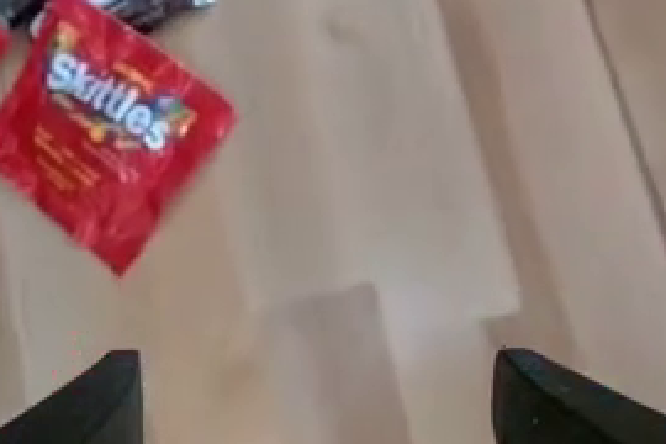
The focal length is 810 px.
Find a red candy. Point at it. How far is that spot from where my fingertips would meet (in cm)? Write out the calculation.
Where the fingertips would meet: pixel (342, 393), depth ≈ 10.9 cm
Red candy: pixel (107, 127), depth ≈ 28.7 cm
Forward = object depth − fingertip depth = 28.7 − 10.9 = 17.8 cm
Right of the fingertips ≈ -6.7 cm
Down from the fingertips ≈ -6.5 cm
Straight-line distance = √(forward² + right² + down²) = √(17.8² + (-6.7)² + (-6.5)²) = 20.1 cm
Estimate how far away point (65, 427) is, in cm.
7.9
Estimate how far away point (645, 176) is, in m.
0.24
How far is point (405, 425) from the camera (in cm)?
25.2
